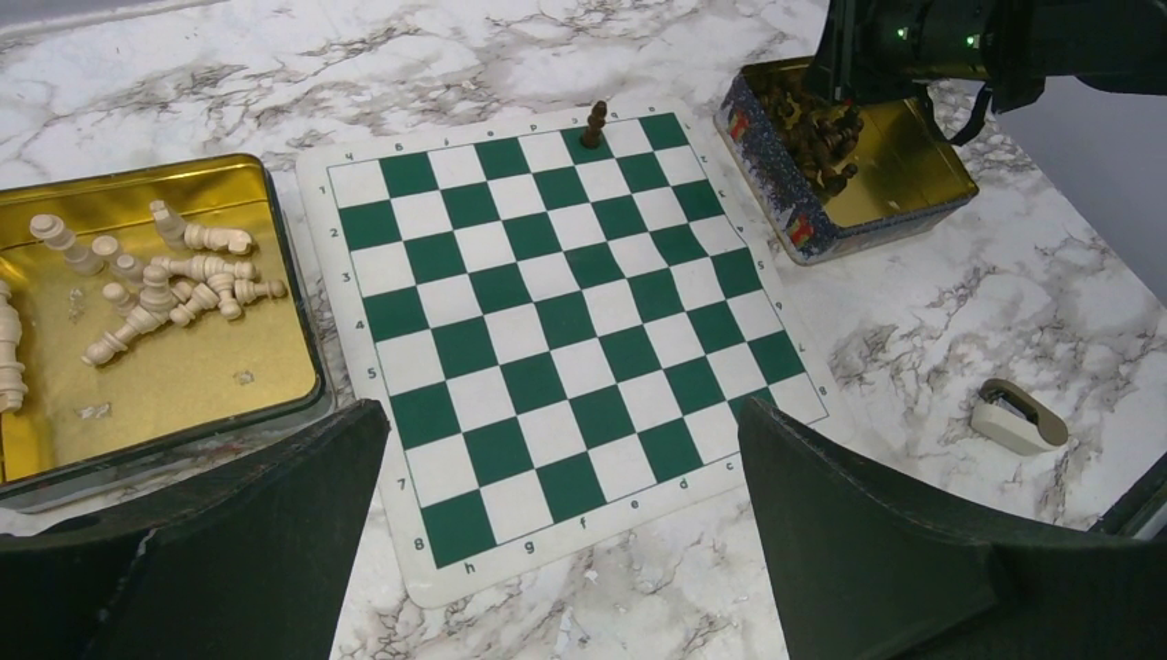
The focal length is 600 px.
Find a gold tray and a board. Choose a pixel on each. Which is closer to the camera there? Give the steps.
Gold tray: pixel (208, 377), depth ≈ 36.2 cm
Board: pixel (569, 326), depth ≈ 42.9 cm
Comparison: 36.2 < 42.9
Closer to the camera: gold tray
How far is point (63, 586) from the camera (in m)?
0.057
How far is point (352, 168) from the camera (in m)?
0.443
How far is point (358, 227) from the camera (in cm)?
42.5
